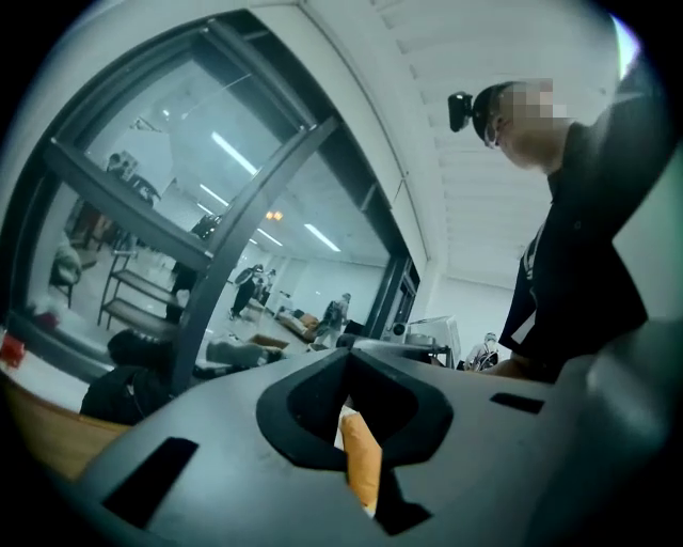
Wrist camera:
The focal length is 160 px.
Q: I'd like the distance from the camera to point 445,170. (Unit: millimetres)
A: 1434 millimetres.
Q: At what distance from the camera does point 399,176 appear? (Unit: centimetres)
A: 139.0 centimetres.
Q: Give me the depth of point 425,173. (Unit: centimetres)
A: 133.8 centimetres.
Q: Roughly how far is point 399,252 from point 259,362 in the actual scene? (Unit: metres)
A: 1.918 metres.
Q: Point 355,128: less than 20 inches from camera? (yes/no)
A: No.
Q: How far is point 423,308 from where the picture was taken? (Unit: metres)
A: 2.381 metres.
